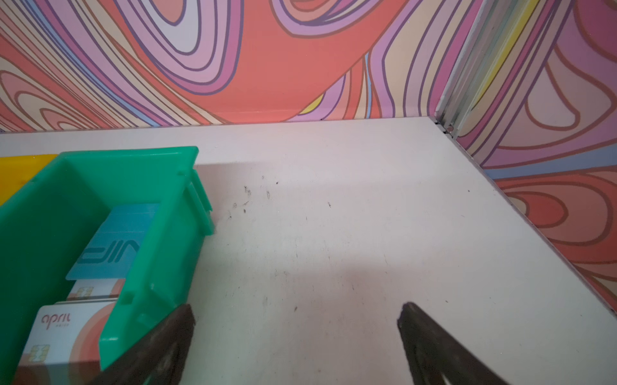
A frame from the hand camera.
Q1. Is the green bin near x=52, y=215 to the gripper's left or to its right?
A1. Left, judging by the image.

Q2. Quick check: fingertips to the green bin, along the approach axis, how far? Roughly is fine.
A2. About 8 cm along the axis.

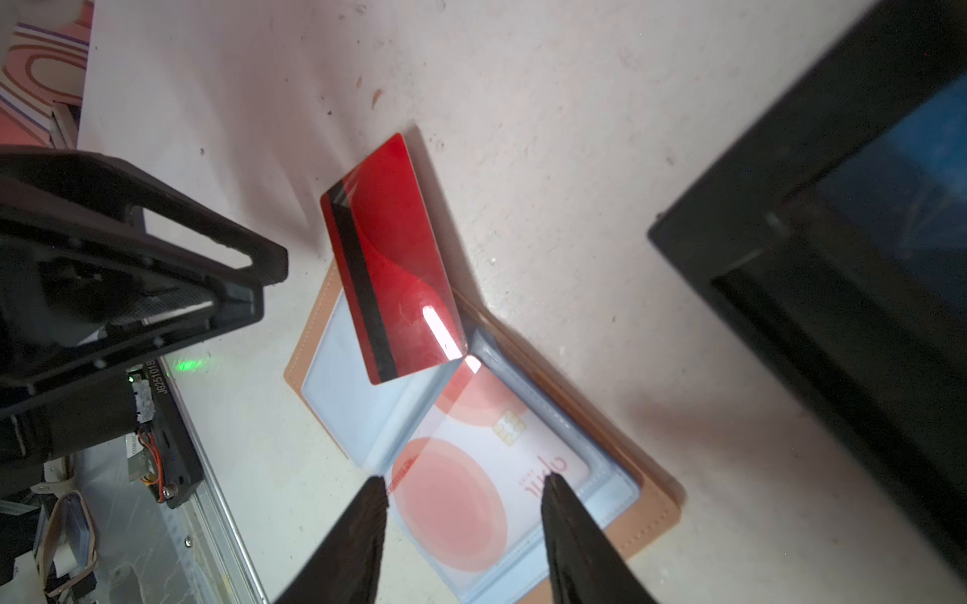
Q3. Is the red credit card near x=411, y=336 to the gripper's left or to its right?
A3. Left, judging by the image.

Q4. Quick check: fingertips to the red credit card, along the approach axis, how far? Roughly is fine.
A4. About 5 cm along the axis.

